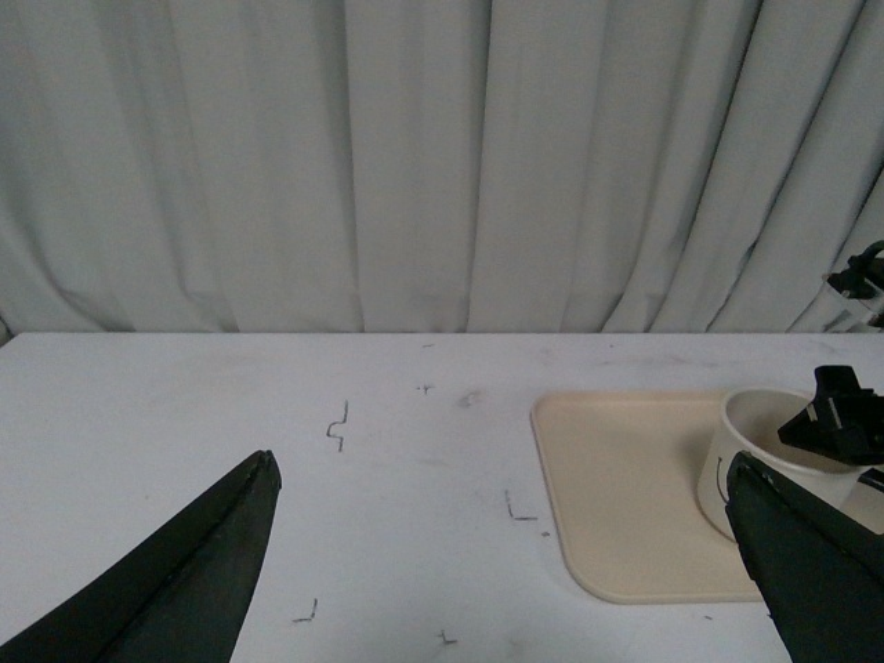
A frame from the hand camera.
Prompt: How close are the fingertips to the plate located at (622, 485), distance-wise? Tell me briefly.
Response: From the fingertips, the distance to the plate located at (622, 485) comes to 37.8 centimeters.

